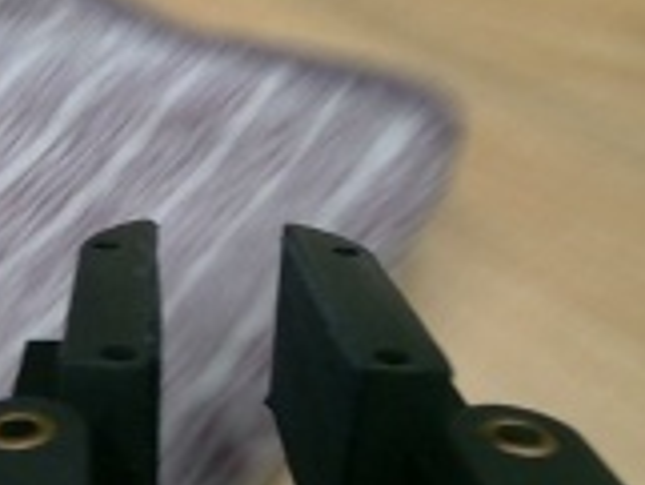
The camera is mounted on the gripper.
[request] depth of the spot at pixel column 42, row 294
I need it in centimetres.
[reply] 14 cm.
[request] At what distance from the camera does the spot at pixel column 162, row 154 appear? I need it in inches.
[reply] 7 in.
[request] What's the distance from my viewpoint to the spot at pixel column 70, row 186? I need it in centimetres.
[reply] 16 cm.
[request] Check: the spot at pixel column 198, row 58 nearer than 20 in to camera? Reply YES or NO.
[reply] YES.
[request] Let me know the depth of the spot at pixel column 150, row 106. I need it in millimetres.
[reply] 177 mm.
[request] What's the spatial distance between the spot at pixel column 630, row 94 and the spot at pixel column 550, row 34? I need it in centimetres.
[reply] 2 cm.
